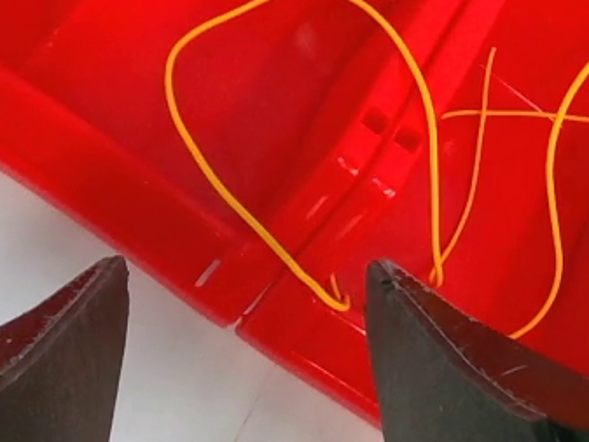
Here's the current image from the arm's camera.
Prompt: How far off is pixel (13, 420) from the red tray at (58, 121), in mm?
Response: ~129 mm

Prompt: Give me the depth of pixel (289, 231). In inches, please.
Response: ~7.5 in

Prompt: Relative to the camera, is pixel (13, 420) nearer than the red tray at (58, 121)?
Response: yep

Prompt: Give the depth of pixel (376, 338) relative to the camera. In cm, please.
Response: ~13.6 cm

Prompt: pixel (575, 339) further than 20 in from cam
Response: nope

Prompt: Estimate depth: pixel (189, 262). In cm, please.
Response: ~20.1 cm

